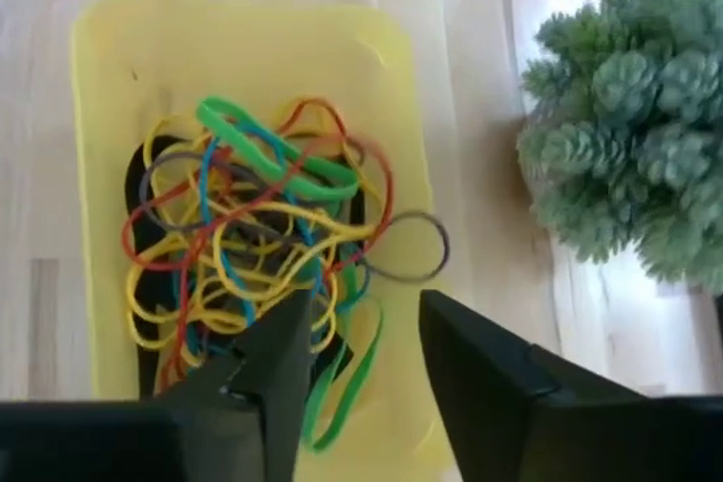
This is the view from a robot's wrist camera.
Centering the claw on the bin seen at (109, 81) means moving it 9.7 centimeters left and 5.4 centimeters up.
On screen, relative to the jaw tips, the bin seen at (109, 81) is higher.
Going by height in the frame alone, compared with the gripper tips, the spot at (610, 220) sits higher.
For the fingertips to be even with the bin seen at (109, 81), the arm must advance 8.0 centimeters.
